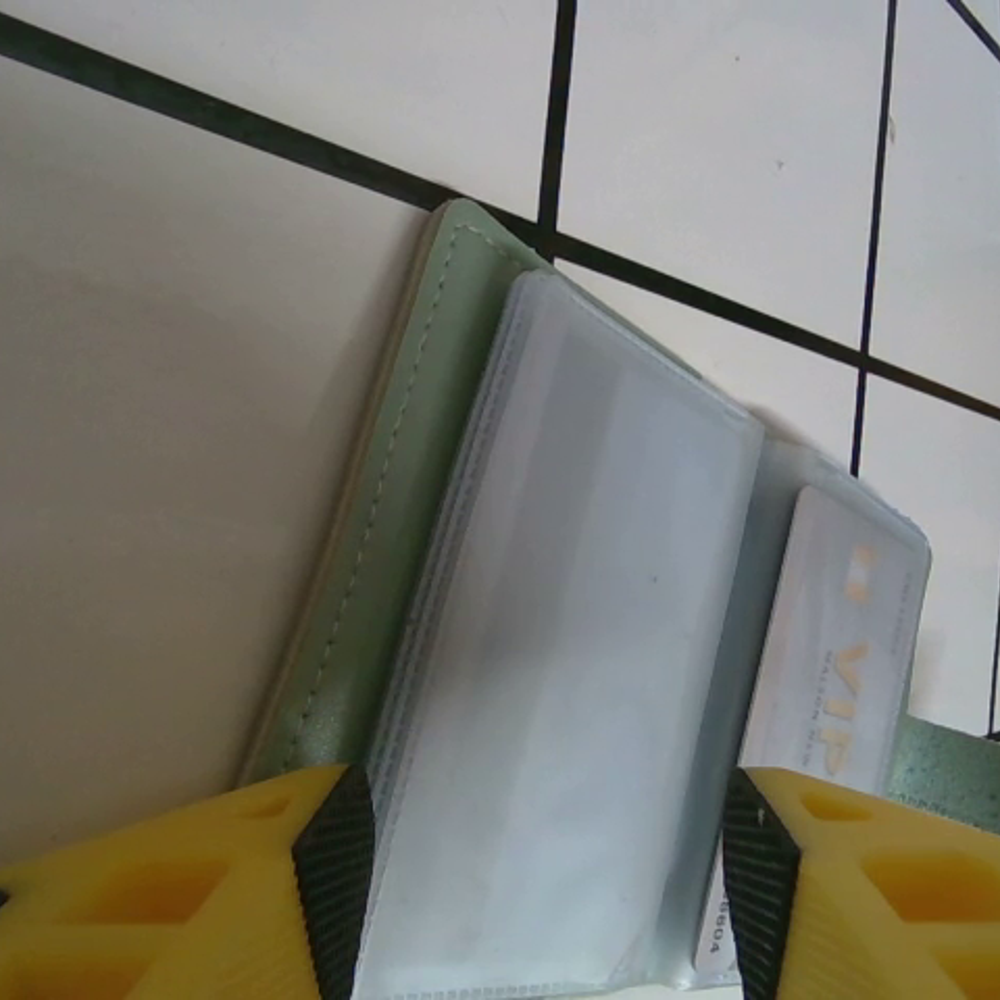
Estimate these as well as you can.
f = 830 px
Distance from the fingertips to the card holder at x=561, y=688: 0.025 m.
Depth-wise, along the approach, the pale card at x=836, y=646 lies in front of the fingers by 0.062 m.
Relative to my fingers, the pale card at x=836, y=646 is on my right.
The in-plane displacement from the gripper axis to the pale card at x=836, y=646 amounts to 0.056 m right and 0.023 m down.
